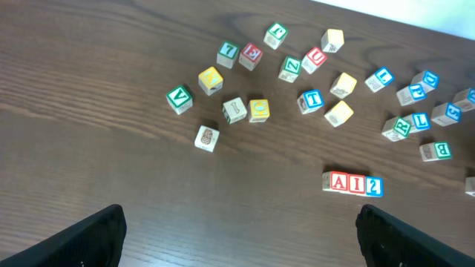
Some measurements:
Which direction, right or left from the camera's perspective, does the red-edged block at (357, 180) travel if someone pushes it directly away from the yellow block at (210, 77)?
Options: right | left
right
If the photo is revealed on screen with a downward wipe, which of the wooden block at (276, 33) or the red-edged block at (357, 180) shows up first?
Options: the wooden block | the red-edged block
the wooden block
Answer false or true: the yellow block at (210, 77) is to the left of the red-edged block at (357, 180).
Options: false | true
true
